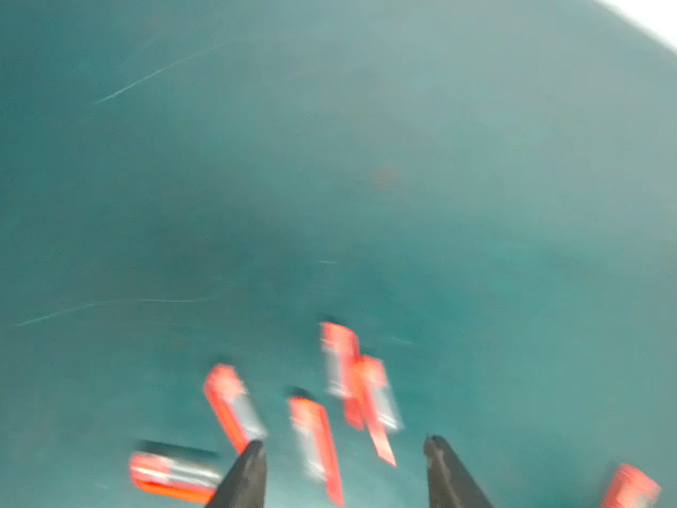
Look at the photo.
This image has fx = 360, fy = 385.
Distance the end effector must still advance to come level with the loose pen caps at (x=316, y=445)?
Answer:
Looks like 6.2 cm.
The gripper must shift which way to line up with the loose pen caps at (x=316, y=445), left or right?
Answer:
Left.
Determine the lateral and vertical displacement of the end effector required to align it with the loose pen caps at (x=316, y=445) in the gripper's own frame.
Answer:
Move 1.5 cm left and 7.5 cm down.
